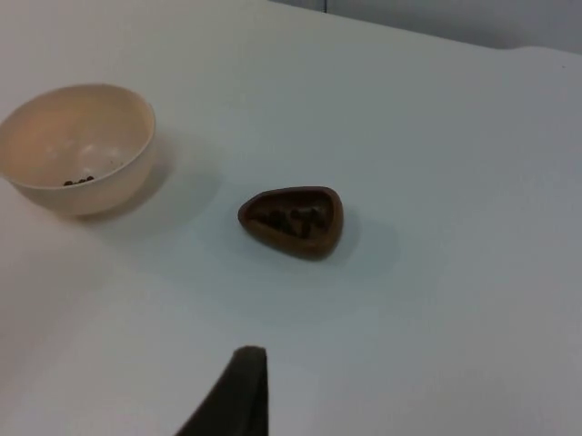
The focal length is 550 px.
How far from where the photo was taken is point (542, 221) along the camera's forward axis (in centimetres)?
51.2

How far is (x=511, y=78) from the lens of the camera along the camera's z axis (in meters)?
0.658

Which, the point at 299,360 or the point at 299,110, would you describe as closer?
the point at 299,360

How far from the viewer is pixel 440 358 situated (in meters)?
0.424

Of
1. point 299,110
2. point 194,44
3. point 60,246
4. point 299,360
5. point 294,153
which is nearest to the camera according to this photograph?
point 299,360

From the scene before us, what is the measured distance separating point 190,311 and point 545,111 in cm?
44.4

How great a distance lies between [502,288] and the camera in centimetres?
46.4

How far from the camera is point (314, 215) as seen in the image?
0.501 meters

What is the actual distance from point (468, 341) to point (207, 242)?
23.8cm

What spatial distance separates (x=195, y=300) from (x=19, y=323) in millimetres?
141

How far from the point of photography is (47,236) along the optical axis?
51.2 centimetres

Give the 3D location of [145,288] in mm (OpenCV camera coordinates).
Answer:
(-122, 46, 472)

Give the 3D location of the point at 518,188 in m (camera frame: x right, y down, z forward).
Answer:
(0.221, -0.044, 0.539)

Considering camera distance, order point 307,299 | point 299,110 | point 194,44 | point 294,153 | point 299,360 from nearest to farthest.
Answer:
point 299,360
point 307,299
point 294,153
point 299,110
point 194,44

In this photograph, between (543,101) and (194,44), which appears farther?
(194,44)

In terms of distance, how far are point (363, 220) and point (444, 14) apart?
0.364 m

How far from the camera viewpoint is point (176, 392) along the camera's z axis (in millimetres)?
410

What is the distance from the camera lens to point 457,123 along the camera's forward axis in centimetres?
60.7

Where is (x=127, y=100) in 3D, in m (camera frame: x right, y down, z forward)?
(-0.157, -0.129, 0.539)

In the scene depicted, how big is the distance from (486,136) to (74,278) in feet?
1.420

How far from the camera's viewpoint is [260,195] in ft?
1.661

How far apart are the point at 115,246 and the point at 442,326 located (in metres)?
0.292

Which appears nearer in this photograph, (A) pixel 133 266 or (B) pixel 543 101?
(A) pixel 133 266
